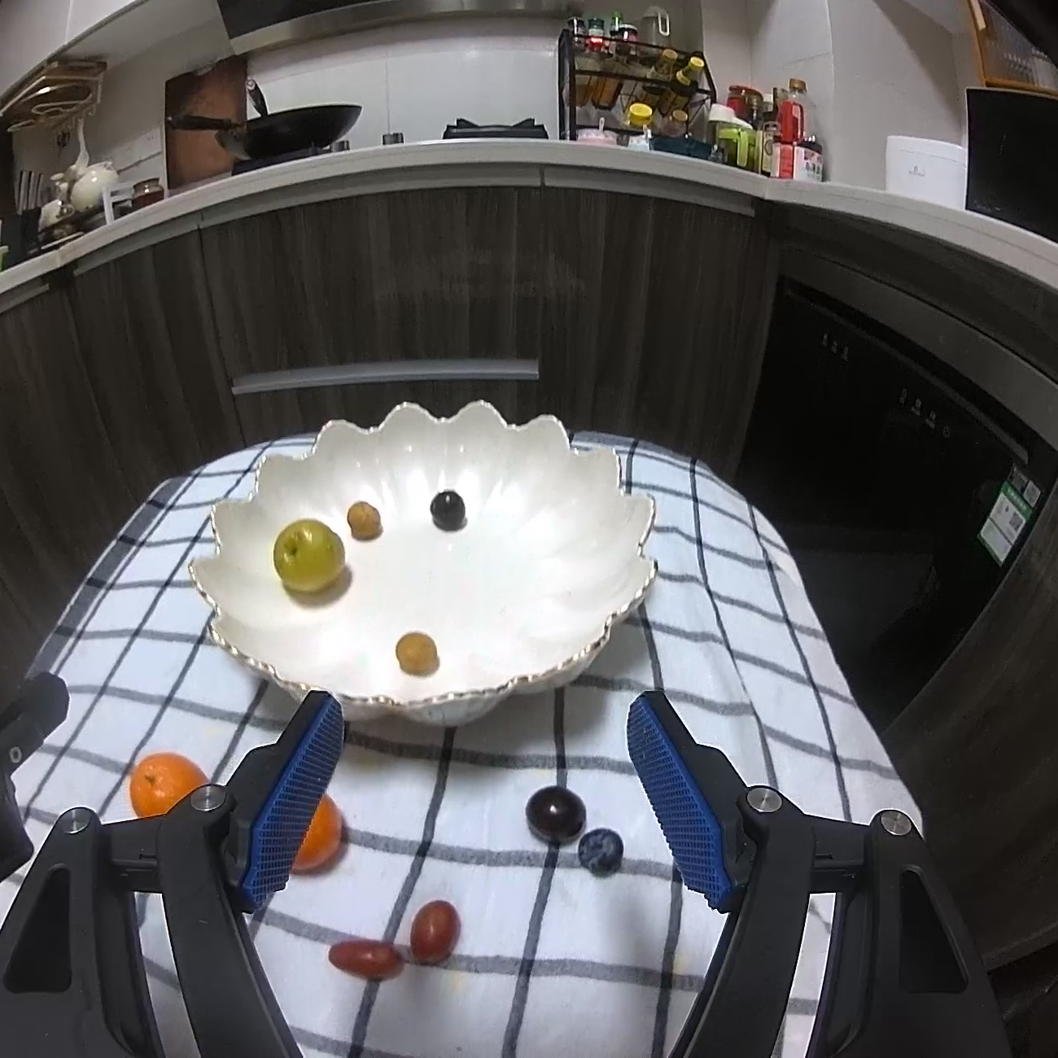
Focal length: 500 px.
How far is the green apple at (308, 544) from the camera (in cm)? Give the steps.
Physical size ≈ 4.7 cm
Endpoints: (308, 518), (308, 592)
Apparent size = 592 - 518 = 74 px
Depth = focal length · physical size / apparent size = 500 · 4.7 / 74 = 31.8 cm
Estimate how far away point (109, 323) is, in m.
0.729
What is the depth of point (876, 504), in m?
0.482
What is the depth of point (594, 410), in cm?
88.1
